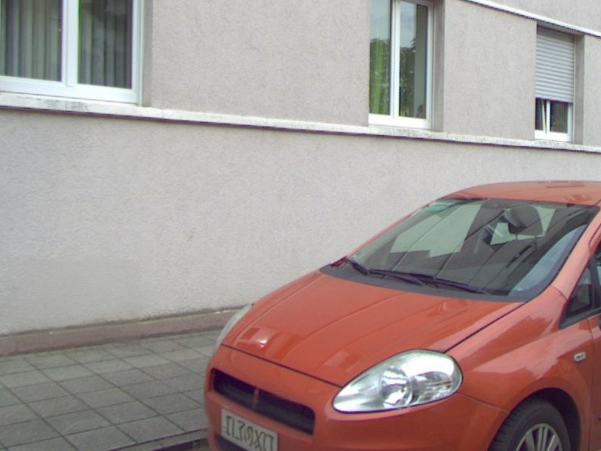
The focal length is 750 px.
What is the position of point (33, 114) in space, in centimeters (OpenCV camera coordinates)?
(-198, -80, 555)

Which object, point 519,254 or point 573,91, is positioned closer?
point 519,254

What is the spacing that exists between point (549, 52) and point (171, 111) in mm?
5978

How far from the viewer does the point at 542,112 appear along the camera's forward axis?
1016 cm

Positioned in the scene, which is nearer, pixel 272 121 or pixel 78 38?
pixel 78 38

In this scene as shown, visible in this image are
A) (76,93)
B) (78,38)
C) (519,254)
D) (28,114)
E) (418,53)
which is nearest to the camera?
(519,254)

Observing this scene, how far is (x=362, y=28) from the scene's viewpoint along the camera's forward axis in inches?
298

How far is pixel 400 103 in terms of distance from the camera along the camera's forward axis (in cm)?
889

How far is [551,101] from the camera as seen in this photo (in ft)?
33.5

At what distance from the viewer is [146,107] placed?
6.11 m

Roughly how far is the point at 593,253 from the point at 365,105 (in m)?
4.45

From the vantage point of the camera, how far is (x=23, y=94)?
18.7 ft

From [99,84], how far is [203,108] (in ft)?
3.06

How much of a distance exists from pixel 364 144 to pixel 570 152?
3912mm

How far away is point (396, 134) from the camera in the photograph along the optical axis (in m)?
7.95

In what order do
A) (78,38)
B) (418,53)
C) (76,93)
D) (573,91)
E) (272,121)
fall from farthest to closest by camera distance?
1. (573,91)
2. (418,53)
3. (272,121)
4. (78,38)
5. (76,93)

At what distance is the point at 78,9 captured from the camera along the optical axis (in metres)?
6.30

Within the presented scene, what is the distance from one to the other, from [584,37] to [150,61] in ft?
22.4

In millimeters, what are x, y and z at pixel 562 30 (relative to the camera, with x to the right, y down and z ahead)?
(3623, -2595, 10210)

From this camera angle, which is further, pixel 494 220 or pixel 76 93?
pixel 76 93

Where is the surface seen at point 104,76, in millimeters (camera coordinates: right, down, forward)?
(-1712, -1252, 6511)

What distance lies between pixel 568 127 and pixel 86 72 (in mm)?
6965

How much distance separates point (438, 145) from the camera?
8436 millimetres
